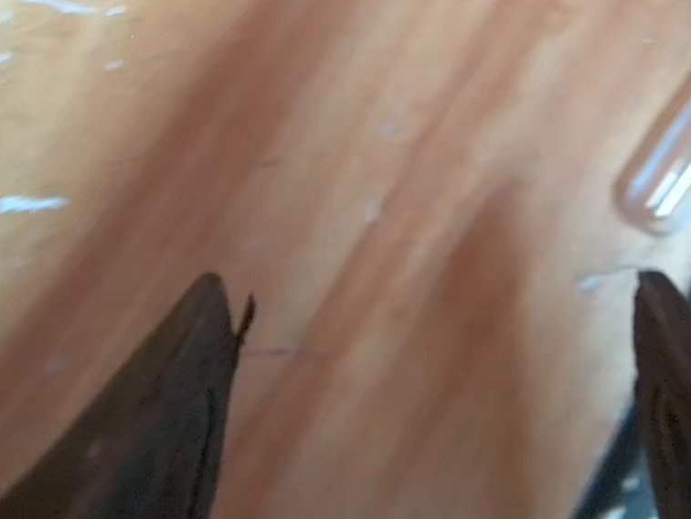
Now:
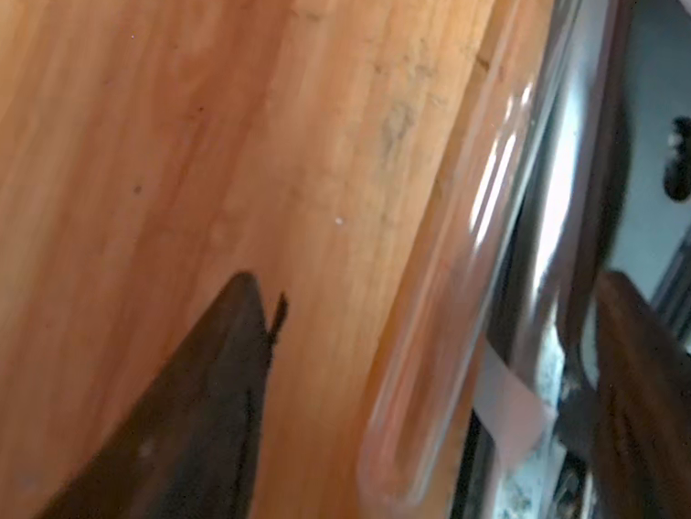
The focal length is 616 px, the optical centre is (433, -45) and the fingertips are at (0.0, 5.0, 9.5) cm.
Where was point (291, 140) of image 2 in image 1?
out of view
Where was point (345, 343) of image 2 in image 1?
[635, 127]
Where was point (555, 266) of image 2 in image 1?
out of view
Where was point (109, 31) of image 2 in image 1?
out of view
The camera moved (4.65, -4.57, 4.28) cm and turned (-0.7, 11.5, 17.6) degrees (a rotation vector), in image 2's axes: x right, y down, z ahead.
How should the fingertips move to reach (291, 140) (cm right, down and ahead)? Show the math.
Match in image 1: out of view, so can't triangulate
Depth by eye: about 13.2 cm
Right of the camera: about -3.0 cm
Down from the camera: about 3.7 cm
Offset = (right, down, depth) - fingertips = (-3.0, 3.7, 13.2) - (0.0, 5.0, 9.5) = (-3.0, -1.3, 3.7) cm
Between the fingers? no
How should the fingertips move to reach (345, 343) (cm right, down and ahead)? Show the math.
Match in image 1: (635, 127)
Lens distortion: small
Corrected for the turn = (635, 127) rotated by (0.7, -11.5, -17.6) degrees = (545, 63)
Shift in y = 63 - 343 = -280 px
Pixels from centre = 63 - (-45) = 108 px
Depth = (focal length * move down - pixels from centre * move ahead) / shift = (616 * (-4.57) - 108 * 4.28) / (-280) = (-2815.12 - 462.24) / (-280) = -3277.36 / (-280) = 11.7 cm
Right of the camera: about -1.7 cm
Down from the camera: about 6.9 cm
Offset = (right, down, depth) - fingertips = (-1.7, 6.9, 11.7) - (0.0, 5.0, 9.5) = (-1.7, 1.9, 2.2) cm
Between the fingers? no
